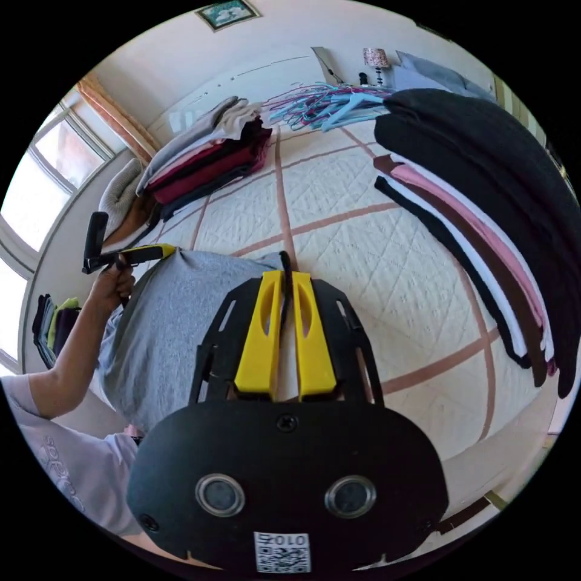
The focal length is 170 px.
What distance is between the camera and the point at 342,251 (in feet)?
0.548

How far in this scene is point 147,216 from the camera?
14.69 inches

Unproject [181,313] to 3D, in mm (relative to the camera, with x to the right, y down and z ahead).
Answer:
(-156, 22, 217)

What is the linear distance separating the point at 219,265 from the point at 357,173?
24.4 cm

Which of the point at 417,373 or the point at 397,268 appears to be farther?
the point at 397,268

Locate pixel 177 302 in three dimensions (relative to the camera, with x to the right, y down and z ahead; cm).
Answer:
(-17.3, 0.7, 22.8)

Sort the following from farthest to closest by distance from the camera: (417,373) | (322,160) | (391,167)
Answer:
(322,160)
(391,167)
(417,373)

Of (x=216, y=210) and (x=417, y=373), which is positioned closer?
(x=417, y=373)

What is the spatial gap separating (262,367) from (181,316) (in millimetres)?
206

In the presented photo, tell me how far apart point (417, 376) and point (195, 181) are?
1.556 feet

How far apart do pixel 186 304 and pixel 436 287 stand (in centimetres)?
30.3

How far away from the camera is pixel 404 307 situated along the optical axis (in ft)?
0.422

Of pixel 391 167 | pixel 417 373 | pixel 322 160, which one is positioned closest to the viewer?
pixel 417 373

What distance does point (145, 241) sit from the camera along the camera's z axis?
1.291 ft

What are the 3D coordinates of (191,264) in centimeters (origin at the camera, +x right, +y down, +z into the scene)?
(-16.0, -5.5, 24.8)

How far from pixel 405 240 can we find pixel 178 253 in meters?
0.347

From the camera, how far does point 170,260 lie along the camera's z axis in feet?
0.888

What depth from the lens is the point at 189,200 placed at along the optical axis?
1.072 feet

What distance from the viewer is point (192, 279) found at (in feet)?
0.758

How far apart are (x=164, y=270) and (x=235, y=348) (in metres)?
0.304

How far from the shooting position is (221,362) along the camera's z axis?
0.218ft

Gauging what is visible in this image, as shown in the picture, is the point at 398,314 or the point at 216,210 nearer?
the point at 398,314

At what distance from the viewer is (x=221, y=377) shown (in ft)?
0.202
